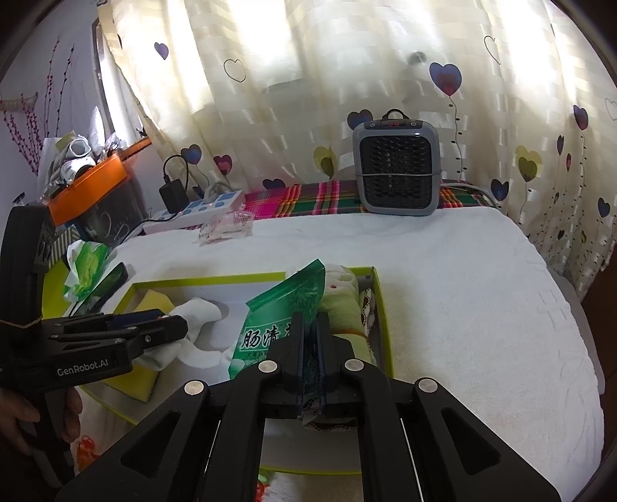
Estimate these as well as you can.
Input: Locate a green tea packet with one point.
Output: (270,332)
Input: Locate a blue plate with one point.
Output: Can't see any blue plate.
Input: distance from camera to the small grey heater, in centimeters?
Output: Roughly 27 centimetres.
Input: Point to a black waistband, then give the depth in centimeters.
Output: Not in this picture.
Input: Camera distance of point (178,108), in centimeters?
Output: Roughly 36 centimetres.
